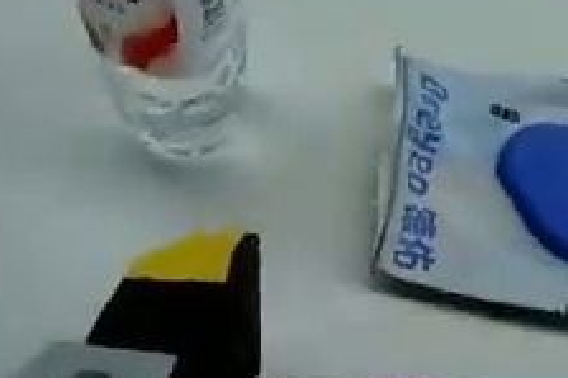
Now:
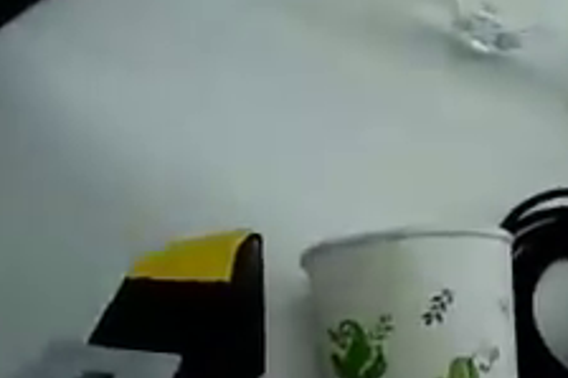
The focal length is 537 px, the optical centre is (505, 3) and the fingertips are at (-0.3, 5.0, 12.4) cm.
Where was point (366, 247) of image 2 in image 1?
out of view
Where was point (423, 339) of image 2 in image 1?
out of view
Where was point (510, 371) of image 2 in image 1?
out of view
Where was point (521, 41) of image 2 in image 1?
[229, 135]
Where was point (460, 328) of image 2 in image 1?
out of view
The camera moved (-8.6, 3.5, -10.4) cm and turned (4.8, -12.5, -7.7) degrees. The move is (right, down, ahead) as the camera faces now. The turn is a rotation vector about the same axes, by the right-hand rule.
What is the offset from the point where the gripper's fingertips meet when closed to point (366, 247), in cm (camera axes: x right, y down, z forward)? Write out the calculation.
Match in image 1: out of view, so can't triangulate
Depth ~ 14.2 cm
Right of the camera ~ -4.1 cm
Down from the camera ~ 7.1 cm
Offset = (right, down, depth) - fingertips = (-4.1, 7.1, 14.2) - (-0.3, 5.0, 12.4) = (-3.8, 2.1, 1.8) cm
Is that point where the fingertips would close? no
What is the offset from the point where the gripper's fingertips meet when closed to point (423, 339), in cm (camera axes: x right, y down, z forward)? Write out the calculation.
Match in image 1: out of view, so can't triangulate
Depth ~ 12.7 cm
Right of the camera ~ -2.3 cm
Down from the camera ~ 9.4 cm
Offset = (right, down, depth) - fingertips = (-2.3, 9.4, 12.7) - (-0.3, 5.0, 12.4) = (-2.0, 4.4, 0.3) cm
Is that point where the fingertips would close? no
